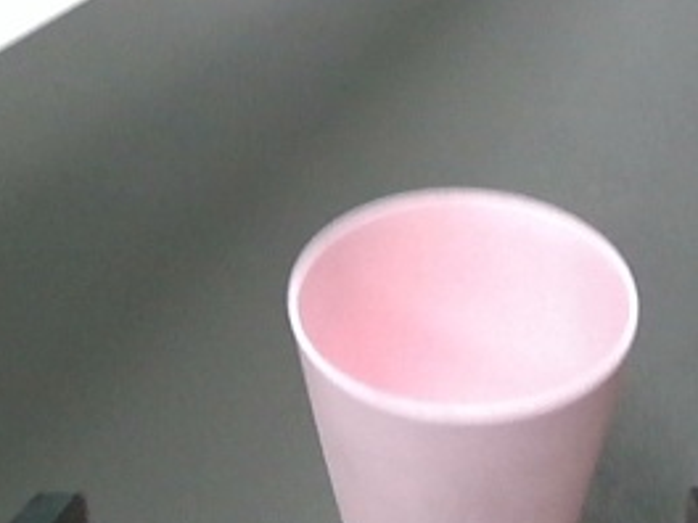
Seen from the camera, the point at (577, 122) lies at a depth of 443 mm.
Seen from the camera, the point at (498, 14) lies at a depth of 544 mm.
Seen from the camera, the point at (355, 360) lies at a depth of 252 mm.
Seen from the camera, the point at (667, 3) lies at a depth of 547 mm.
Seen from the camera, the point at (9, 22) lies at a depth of 570 mm.
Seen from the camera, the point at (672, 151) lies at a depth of 421 mm.
